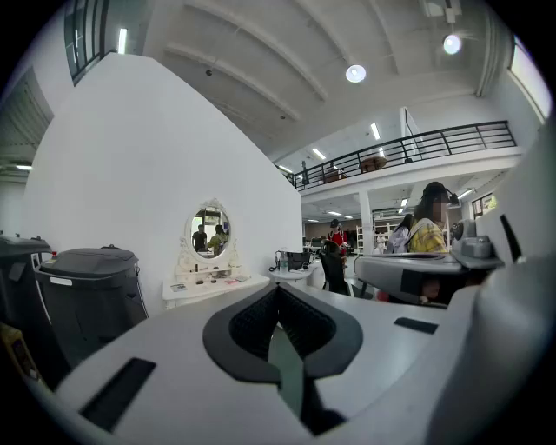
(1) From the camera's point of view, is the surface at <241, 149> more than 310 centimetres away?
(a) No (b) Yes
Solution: a
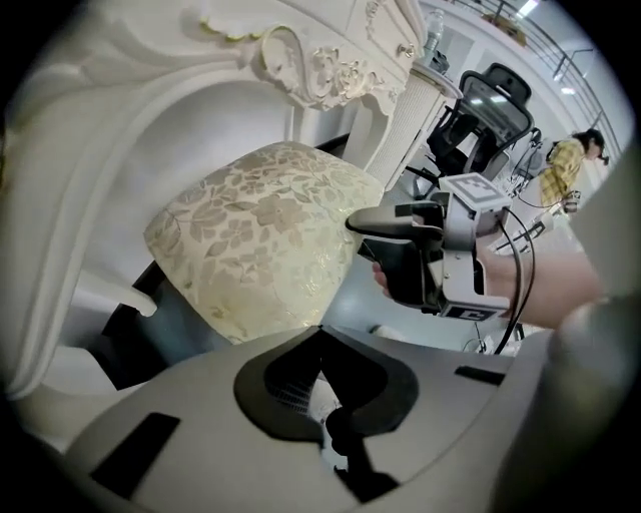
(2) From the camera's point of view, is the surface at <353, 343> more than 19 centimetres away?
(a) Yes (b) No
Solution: b
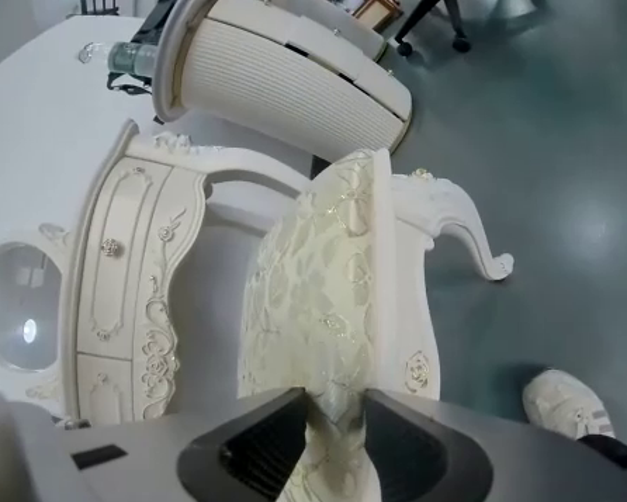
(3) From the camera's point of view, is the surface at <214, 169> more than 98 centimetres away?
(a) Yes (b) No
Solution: b
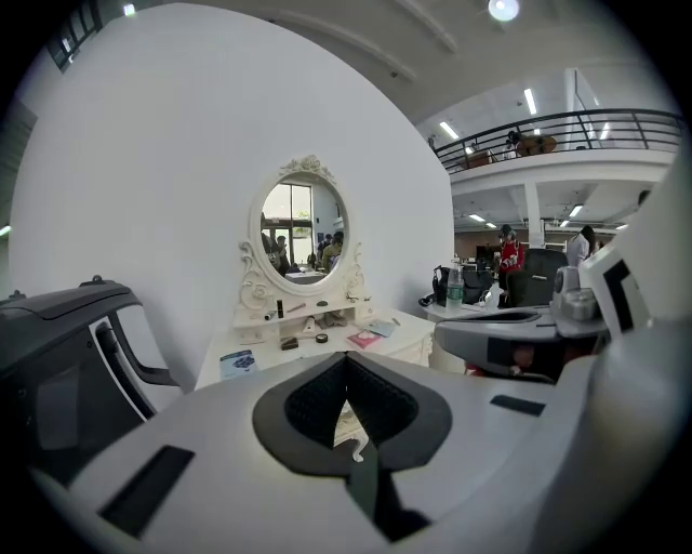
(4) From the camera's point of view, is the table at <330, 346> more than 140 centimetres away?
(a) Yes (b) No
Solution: b
